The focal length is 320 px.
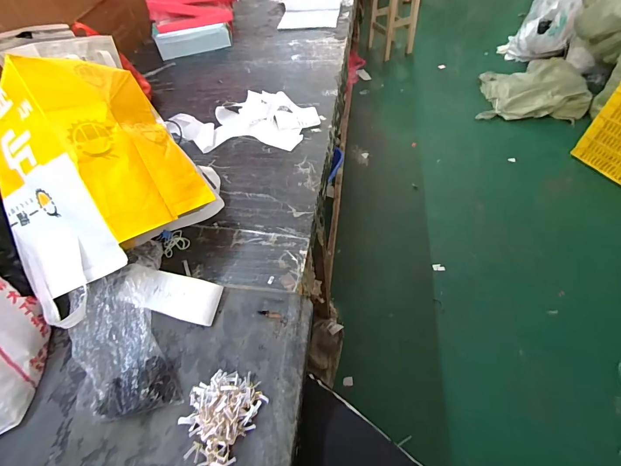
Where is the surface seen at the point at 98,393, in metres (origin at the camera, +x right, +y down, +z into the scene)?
(-0.357, 0.271, 0.539)

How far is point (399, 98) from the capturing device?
7.236ft

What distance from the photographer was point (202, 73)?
119.8 cm

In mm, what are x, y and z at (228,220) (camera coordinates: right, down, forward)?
(-188, -29, 733)

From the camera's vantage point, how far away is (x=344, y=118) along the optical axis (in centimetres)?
190.5

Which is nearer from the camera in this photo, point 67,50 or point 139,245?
point 139,245

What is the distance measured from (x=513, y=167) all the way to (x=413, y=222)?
71.3cm

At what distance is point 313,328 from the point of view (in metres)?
1.173

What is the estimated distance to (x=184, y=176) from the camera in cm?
61.0

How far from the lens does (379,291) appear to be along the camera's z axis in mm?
1195

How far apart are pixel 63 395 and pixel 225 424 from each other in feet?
1.042

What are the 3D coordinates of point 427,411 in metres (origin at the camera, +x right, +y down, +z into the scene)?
(0.398, 0.608, 1.088)

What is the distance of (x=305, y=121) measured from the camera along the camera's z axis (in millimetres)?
924

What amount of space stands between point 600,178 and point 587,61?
102.9cm

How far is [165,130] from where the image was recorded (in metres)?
0.638

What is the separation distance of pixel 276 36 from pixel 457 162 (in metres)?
1.165

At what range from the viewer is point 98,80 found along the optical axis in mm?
553

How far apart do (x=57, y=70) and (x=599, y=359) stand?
1800 mm

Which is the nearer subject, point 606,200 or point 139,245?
point 139,245

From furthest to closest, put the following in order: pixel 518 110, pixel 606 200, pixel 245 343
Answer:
pixel 518 110, pixel 606 200, pixel 245 343

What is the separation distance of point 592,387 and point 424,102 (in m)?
1.775

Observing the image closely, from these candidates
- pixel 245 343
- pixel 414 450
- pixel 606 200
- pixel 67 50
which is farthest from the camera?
pixel 606 200

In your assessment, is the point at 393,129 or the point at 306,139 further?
the point at 393,129
